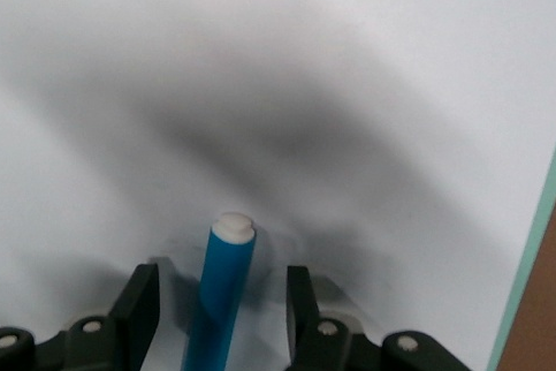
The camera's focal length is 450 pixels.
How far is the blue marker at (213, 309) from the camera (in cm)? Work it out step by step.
Actual span ≈ 1.4 cm
Opposite edges: (196, 306), (235, 314)
Span in pixels = √((235 − 196)² + (314 − 306)²) = 40 px
Depth = focal length × actual span ÷ span in pixels = 450 × 1.4 ÷ 40 = 15.8 cm
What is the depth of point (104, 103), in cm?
15.8
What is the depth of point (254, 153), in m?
0.16
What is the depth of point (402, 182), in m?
0.16
